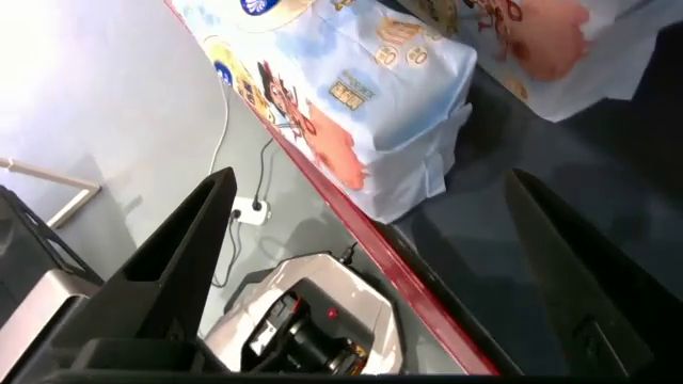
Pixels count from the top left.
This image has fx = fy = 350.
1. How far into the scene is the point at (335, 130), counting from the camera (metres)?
I'd say 0.163 m.
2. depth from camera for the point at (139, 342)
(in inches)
I'd say 2.4 in.
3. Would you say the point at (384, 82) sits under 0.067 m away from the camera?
no
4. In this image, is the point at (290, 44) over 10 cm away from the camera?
yes
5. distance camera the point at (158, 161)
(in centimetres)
154.0 cm.
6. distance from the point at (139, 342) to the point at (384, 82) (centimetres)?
roughly 13.2 cm
